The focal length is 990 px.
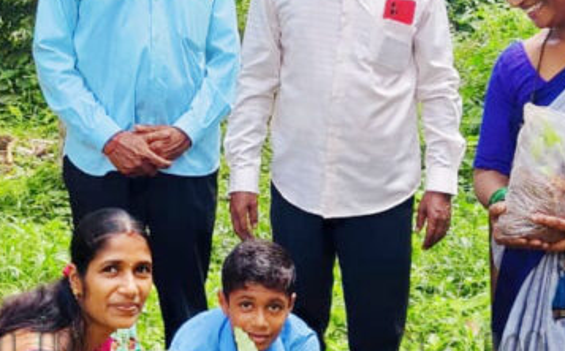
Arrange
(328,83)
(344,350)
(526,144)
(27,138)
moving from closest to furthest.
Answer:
1. (526,144)
2. (328,83)
3. (344,350)
4. (27,138)

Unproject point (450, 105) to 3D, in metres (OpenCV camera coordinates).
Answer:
(0.52, -0.22, 3.04)

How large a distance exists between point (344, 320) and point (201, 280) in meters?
1.24

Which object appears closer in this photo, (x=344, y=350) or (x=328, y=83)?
(x=328, y=83)

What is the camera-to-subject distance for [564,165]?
7.31ft

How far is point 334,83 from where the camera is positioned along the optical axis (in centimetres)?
292

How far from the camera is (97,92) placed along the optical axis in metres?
3.19

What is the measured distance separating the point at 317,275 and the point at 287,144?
1.36 ft

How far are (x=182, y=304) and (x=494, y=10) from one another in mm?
6159

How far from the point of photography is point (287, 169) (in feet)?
9.90

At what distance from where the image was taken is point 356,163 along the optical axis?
294cm

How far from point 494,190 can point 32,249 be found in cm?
289

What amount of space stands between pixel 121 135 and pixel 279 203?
530mm

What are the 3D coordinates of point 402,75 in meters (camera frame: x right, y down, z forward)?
(0.36, -0.30, 2.99)

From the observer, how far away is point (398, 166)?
9.73 feet

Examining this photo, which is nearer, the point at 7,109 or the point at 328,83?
the point at 328,83

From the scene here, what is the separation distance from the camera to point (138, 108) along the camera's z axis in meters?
3.19

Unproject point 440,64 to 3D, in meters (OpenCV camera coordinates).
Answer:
(0.48, -0.34, 3.00)

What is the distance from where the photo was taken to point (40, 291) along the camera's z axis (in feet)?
8.46

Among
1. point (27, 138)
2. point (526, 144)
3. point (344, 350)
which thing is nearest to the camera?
point (526, 144)

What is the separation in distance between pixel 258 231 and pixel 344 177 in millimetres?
2710

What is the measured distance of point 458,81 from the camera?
10.2ft
